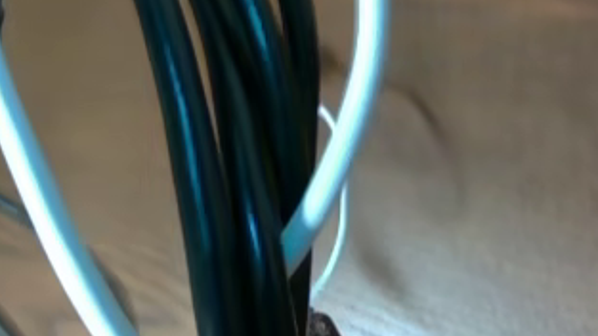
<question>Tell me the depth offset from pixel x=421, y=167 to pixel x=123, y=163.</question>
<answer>Just about 7.7 cm.</answer>
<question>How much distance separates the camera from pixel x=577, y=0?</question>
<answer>24.2 cm from the camera.</answer>
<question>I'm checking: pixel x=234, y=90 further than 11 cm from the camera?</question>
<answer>no</answer>
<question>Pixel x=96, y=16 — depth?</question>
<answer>35.8 cm, roughly.</answer>
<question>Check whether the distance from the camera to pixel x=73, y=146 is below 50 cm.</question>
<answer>yes</answer>
